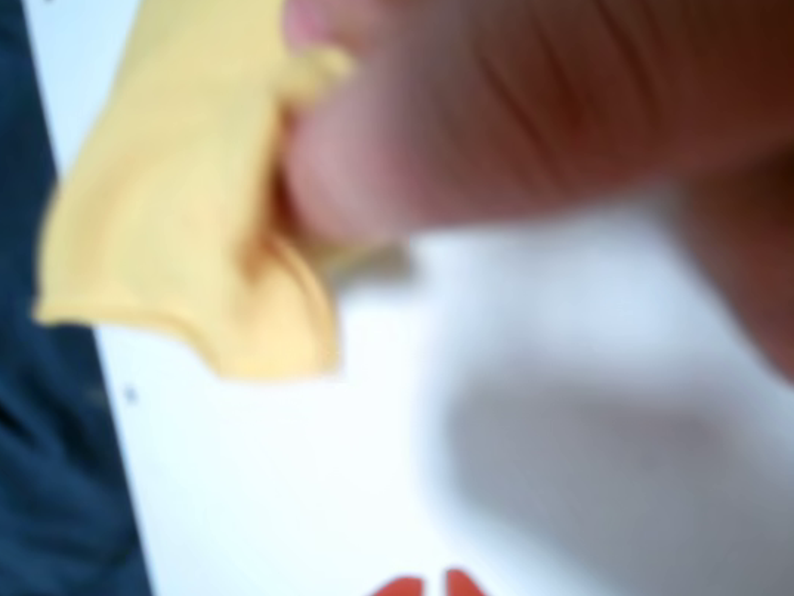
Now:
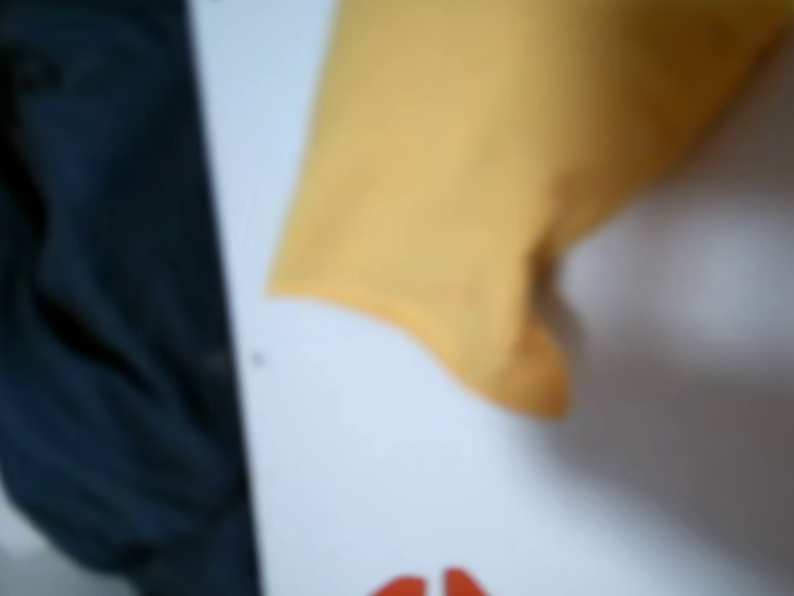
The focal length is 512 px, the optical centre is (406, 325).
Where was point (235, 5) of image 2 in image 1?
[64, 4]
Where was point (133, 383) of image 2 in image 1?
[3, 425]
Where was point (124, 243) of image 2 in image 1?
out of view
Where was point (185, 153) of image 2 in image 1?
[40, 167]
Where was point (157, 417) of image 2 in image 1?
[35, 460]
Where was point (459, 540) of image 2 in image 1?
[348, 581]
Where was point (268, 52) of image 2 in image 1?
[98, 59]
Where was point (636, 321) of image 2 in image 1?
[490, 350]
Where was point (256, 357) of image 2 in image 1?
[128, 392]
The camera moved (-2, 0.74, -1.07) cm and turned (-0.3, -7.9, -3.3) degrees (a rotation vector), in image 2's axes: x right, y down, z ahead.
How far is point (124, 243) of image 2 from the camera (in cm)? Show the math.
Same point in image 1: out of view, so can't triangulate
Depth by eye ≈ 35.6 cm
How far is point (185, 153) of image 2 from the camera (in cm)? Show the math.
Same point in image 1: (40, 167)
Lens distortion: small
Corrected for the turn = (40, 167) rotated by (0.3, 7.9, 3.3) degrees = (146, 160)
Shift in x = 146 - 185 = -39 px
Pixels from centre = 146 - 406 = -260 px
Depth = (focal length · move right - pixels from centre · move ahead) / shift = (512 · (-2) - (-260) · (-1.07)) / (-39) = (-1024 - 278.2) / (-39) = -1302.2 / (-39) = 33.4 cm
